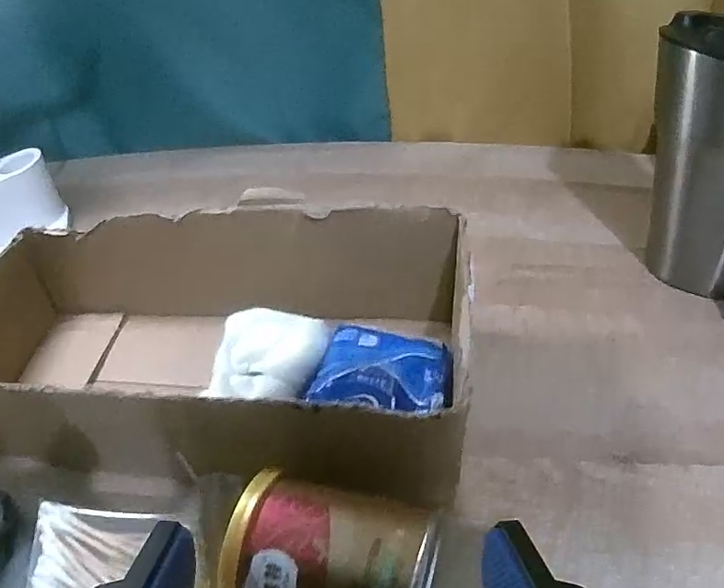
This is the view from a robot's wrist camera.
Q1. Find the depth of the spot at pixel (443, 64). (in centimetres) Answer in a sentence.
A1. The distance from the camera to the spot at pixel (443, 64) is 45.7 centimetres.

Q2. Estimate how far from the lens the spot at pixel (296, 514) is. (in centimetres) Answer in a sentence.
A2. The spot at pixel (296, 514) appears at a camera distance of 16.1 centimetres.

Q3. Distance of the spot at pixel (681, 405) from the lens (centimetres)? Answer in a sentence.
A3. Looking through the camera, the spot at pixel (681, 405) is about 24.7 centimetres away.

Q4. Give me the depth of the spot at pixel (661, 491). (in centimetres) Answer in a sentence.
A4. Along the camera's viewing axis, the spot at pixel (661, 491) is 21.1 centimetres out.

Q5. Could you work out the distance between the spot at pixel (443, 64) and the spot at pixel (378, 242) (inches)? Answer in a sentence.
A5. The estimated distance from the spot at pixel (378, 242) to the spot at pixel (443, 64) is 10.0 inches.

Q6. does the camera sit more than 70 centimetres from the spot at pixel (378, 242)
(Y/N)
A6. N

